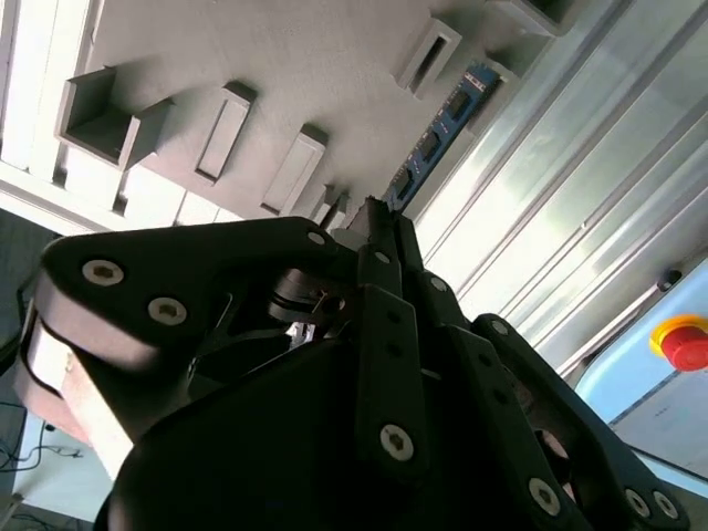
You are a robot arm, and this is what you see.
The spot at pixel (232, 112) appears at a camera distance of 24.1 cm.
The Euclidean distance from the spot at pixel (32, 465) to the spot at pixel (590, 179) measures 212.2 cm.
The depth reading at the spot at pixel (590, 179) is 27.2 cm.
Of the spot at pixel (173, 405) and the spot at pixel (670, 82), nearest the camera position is the spot at pixel (173, 405).
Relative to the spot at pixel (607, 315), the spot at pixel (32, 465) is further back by 133.3 cm.
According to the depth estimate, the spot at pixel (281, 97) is 24.5 cm from the camera.
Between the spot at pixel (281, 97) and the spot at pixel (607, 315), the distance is 27.9 cm.
